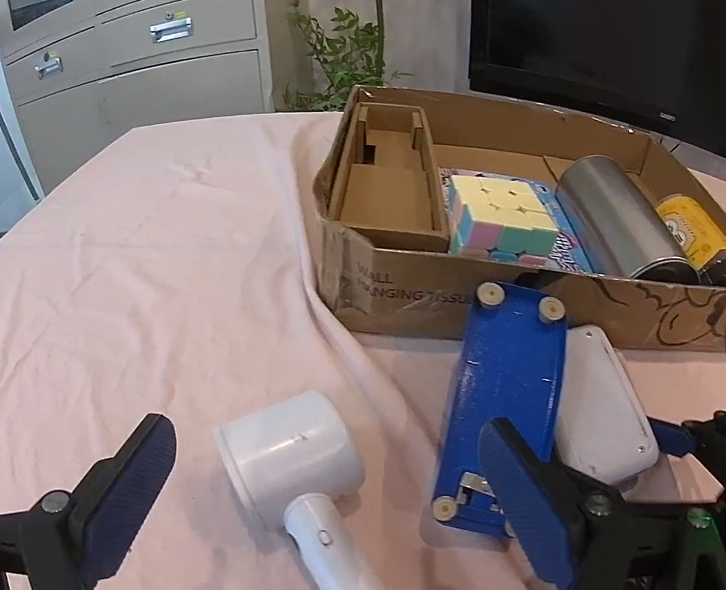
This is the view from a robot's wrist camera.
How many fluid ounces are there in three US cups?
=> There are 24 US fluid ounces in three US cups.
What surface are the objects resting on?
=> They are resting on a table covered with a pale pink cloth.
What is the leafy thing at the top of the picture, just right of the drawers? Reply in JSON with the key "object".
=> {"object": "green plant"}
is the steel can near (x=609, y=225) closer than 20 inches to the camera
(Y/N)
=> Y
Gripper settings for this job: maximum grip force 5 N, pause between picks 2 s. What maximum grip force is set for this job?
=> 5 N
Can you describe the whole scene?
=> Two dark gripper fingers reach over a cloth-covered table holding a white mallet-shaped object, a blue item with small round feet and a white rounded case. Behind them is an open cardboard box containing a pastel puzzle cube, a metal cylinder and a yellow container. A grey cabinet, a green plant and a black screen are in the background.
